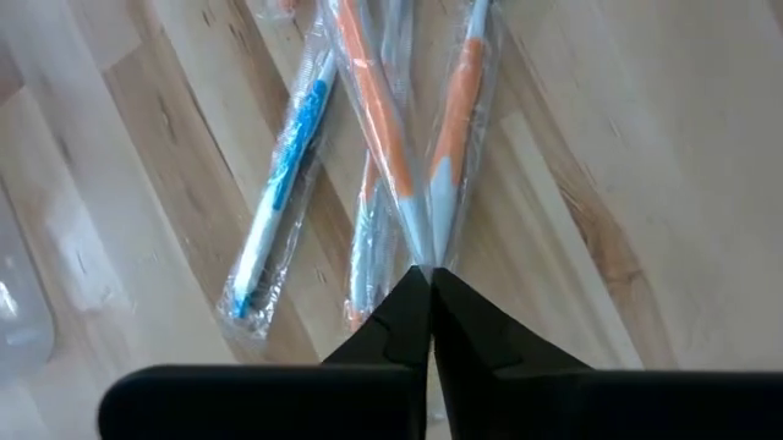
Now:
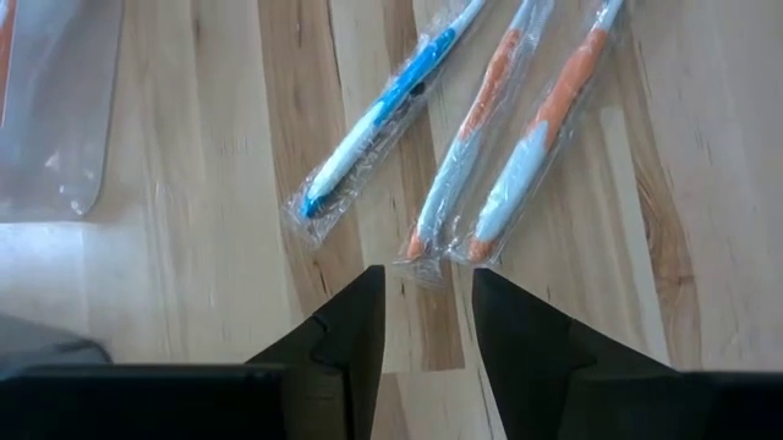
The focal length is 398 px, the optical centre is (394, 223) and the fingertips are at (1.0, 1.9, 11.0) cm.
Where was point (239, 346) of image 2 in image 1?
out of view
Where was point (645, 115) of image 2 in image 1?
[546, 114]
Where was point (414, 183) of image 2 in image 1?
[336, 250]
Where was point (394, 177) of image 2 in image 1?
[315, 250]
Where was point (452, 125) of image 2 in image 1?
[353, 181]
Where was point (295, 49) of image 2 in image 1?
[172, 146]
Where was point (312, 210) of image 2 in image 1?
[245, 310]
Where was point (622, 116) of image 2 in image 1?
[523, 121]
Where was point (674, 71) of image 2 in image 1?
[562, 56]
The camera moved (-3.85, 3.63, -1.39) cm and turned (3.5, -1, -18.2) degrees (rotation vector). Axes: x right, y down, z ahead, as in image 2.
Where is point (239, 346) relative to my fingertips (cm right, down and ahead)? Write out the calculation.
Same point in image 1: out of view, so can't triangulate
Depth by eye ~ 21.3 cm
Right of the camera = (x - centre x) * depth / focal length = (239 - 394) * 21.3 / 398 = -8.3 cm
Down from the camera = (y - centre y) * depth / focal length = (346 - 223) * 21.3 / 398 = 6.6 cm
Offset = (right, down, depth) - fingertips = (-8.3, 6.6, 21.3) - (1.0, 1.9, 11.0) = (-9.3, 4.7, 10.3) cm
Is that point where the fingertips would close? no
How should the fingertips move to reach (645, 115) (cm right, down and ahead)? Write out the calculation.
Same point in image 1: (546, 114)
Lens distortion: small
With the camera's turn undone = (546, 114) rotated by (-3.5, 1, 18.2) degrees = (575, 192)
Disparity in y = 192 - 115 = 77 px
Pixels from centre = 192 - 223 = -31 px
Depth = (focal length * move down - pixels from centre * move ahead) / disparity = (398 * 3.63 - (-31) * (-1.39)) / 77 = (1444.74 - 43.09) / 77 = 1401.65 / 77 = 18.2 cm
Right of the camera = (x - centre x) * depth / focal length = (645 - 394) * 18.2 / 398 = 11.5 cm
Down from the camera = (y - centre y) * depth / focal length = (115 - 223) * 18.2 / 398 = -4.9 cm
Offset = (right, down, depth) - fingertips = (11.5, -4.9, 18.2) - (1.0, 1.9, 11.0) = (10.5, -6.8, 7.2) cm
Is that point where the fingertips would close? no
